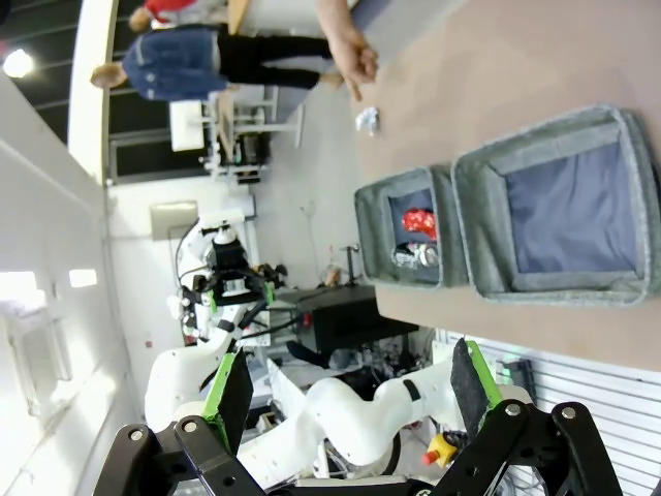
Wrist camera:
Estimate how far the spot at <53, 422> lies from the wad seen at <368, 121> in the physical scene. (in feet) Roughly is fine. Say it as you would aloud.
Answer:
Ten feet.
The spot at <20, 302> or the wad seen at <368, 121>, farther from camera?
Answer:
The spot at <20, 302>.
Out of the spot at <315, 146> and the spot at <591, 177>, which one is the farther away?
Answer:
The spot at <315, 146>.
How big is the depth gap between the spot at <258, 238> and the spot at <53, 422>? (in feet) Roughly is fine. Say it as you would aloud.
Answer:
Fourteen feet.
Depth estimate for the spot at <52, 47>, please. (in feet) Roughly is fine. Say it as you would aloud.
Answer:
Fourteen feet.
Given 4.1 feet, is the spot at <320, 403> nearer the camera than that? Yes or no?
Answer:
Yes.
